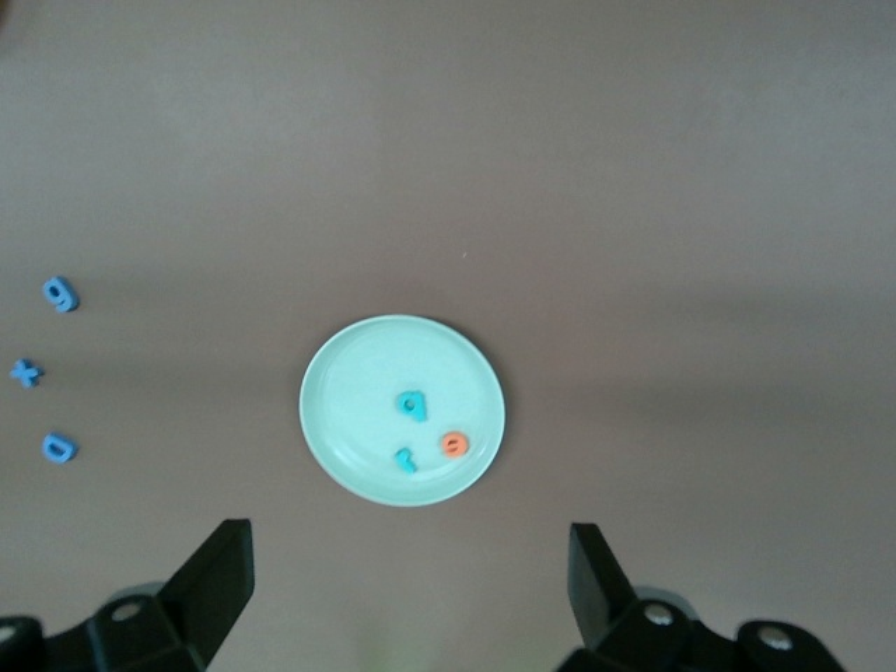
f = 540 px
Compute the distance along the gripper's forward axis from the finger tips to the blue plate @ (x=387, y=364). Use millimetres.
365 millimetres more.
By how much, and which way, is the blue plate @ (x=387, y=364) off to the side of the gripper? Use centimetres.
Roughly 4.8 centimetres to the left for the blue plate @ (x=387, y=364).
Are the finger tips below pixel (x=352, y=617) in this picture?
No.
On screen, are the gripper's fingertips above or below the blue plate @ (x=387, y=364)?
In the picture, the gripper's fingertips are below the blue plate @ (x=387, y=364).
